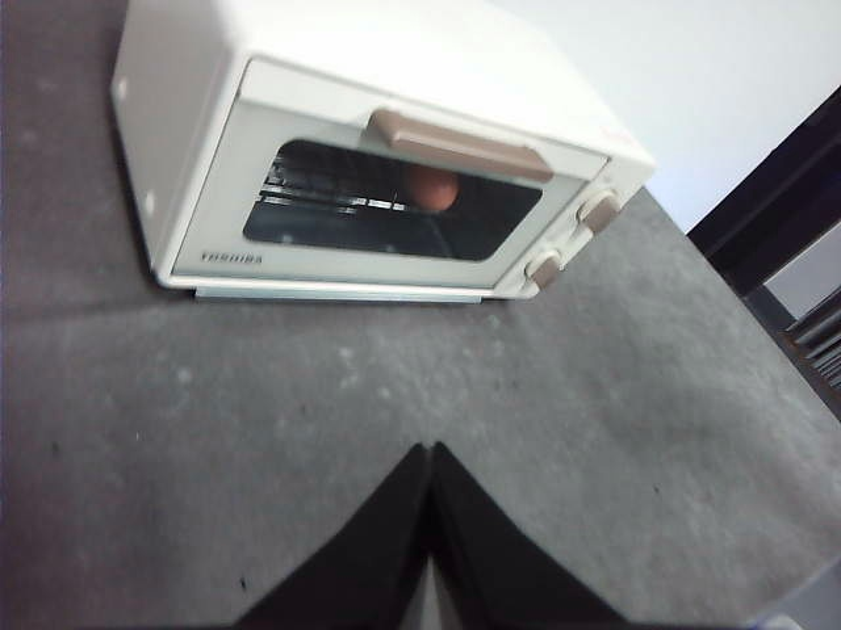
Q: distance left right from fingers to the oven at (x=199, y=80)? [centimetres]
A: Left by 12.4cm
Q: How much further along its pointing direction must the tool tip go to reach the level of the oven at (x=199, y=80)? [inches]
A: Roughly 9.3in
